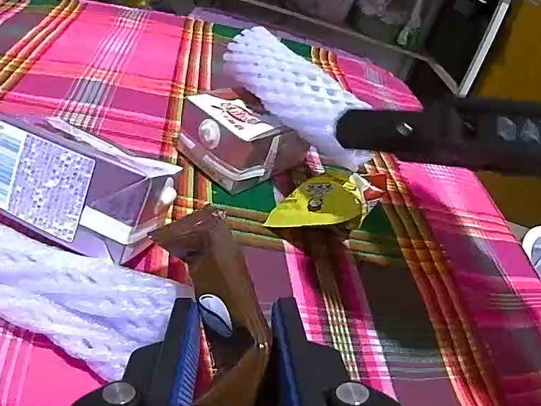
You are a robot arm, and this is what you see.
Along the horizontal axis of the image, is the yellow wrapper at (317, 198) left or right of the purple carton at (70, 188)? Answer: Right.
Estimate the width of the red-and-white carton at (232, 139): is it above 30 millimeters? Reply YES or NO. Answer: YES.
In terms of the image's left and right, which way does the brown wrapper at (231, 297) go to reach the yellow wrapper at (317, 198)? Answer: Right.
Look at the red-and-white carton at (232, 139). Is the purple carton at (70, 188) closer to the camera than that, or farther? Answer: Closer.
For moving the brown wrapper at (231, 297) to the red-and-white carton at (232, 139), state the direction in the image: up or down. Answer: Up.
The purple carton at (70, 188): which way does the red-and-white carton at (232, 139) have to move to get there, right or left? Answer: Left.
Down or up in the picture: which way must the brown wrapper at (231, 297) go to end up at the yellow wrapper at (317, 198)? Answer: Up.
